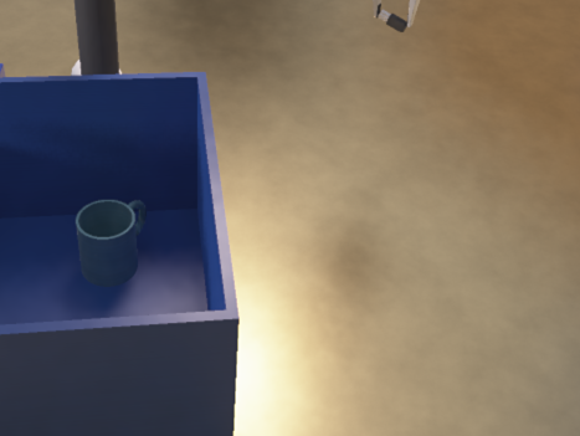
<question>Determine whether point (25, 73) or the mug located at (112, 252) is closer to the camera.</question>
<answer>the mug located at (112, 252)</answer>
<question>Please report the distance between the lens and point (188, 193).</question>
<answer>117.4 cm</answer>
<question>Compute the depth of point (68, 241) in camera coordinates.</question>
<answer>113.0 cm</answer>
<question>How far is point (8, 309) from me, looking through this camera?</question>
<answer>103.9 cm</answer>
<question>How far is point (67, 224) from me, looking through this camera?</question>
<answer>115.4 cm</answer>
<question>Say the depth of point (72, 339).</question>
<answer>75.5 cm</answer>
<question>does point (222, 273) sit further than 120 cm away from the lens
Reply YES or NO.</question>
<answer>NO</answer>
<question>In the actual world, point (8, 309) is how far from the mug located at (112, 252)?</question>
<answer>14.2 cm</answer>
